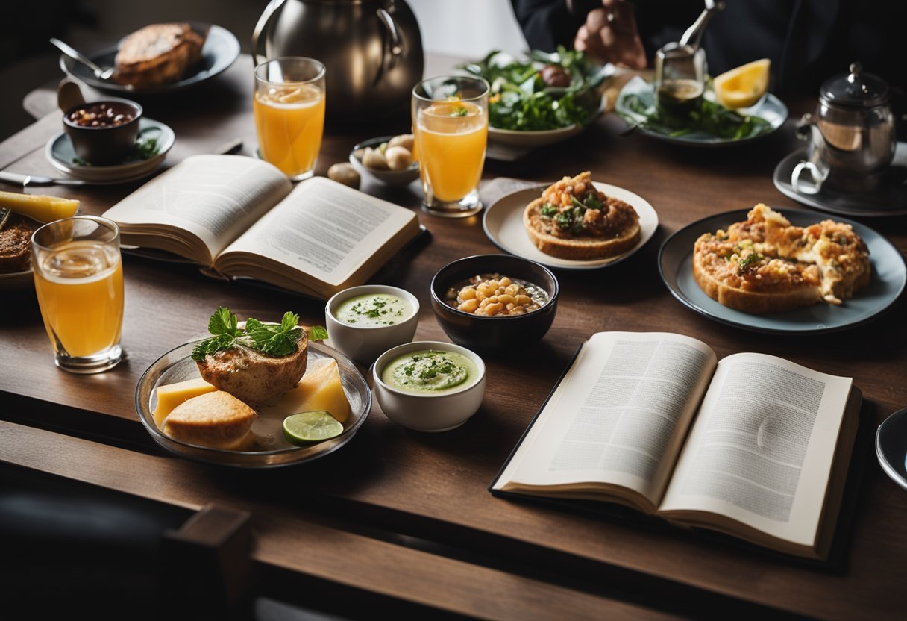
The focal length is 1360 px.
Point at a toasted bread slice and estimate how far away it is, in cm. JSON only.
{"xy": [780, 263], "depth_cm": 134.6}
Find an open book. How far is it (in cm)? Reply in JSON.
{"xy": [695, 439], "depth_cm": 114.1}
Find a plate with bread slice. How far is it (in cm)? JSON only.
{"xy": [251, 395], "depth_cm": 114.9}
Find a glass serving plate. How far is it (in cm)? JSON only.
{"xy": [262, 426], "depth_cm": 114.5}
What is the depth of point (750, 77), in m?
1.783
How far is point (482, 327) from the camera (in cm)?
125.7
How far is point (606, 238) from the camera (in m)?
1.450
